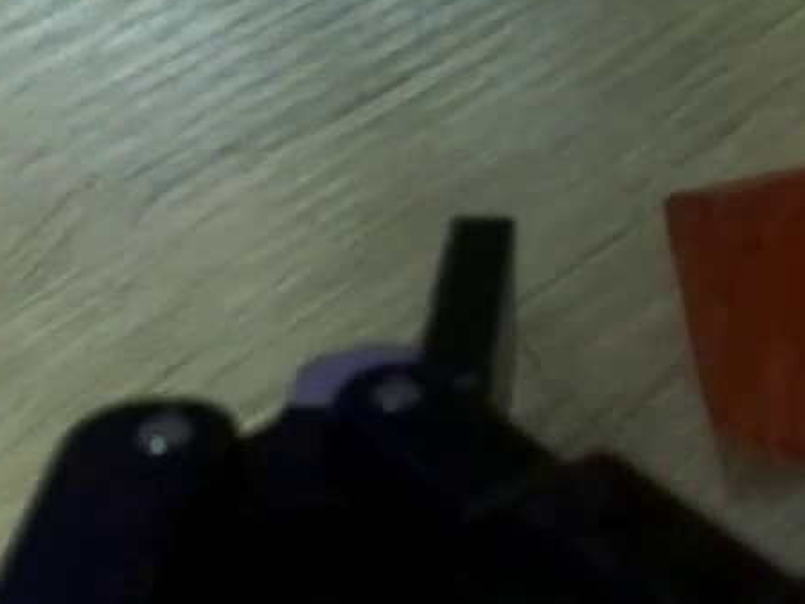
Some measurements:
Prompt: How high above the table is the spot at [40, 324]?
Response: 0.0 centimeters

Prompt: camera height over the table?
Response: 21.9 centimeters

